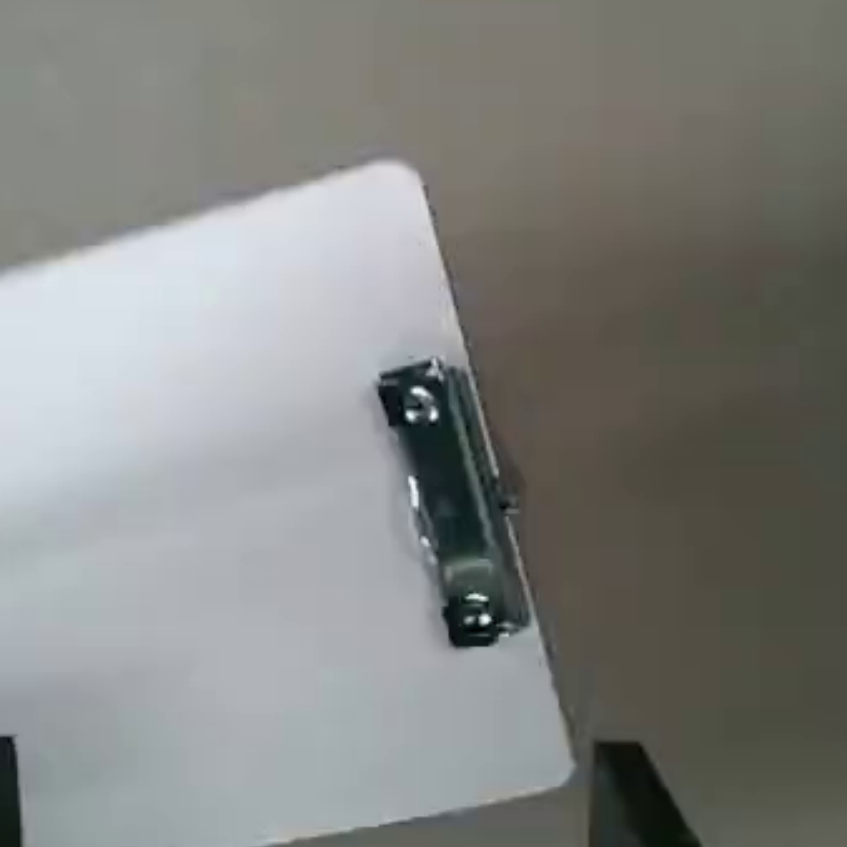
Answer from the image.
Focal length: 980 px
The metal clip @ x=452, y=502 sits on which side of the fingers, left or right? right
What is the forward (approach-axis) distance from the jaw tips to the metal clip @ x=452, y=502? approximately 0.155 metres
